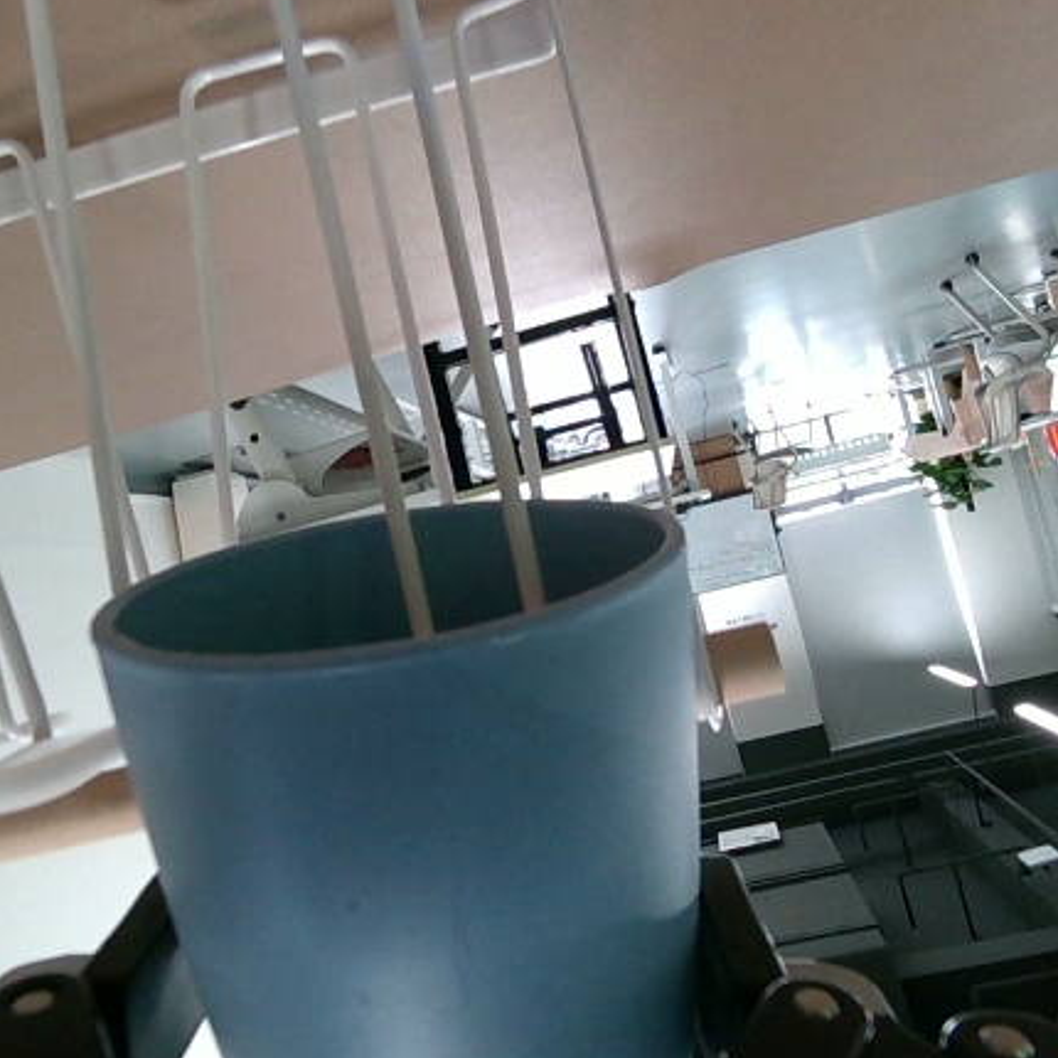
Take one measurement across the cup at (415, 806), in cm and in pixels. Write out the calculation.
Real size: about 6.4 cm
Edges: (146, 814), (697, 798)
Size in pixels = sqrt((697 - 146)^2 + (814 - 798)^2) = 551 px
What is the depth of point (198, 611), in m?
0.139
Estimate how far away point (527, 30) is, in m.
0.247
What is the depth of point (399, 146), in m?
0.311
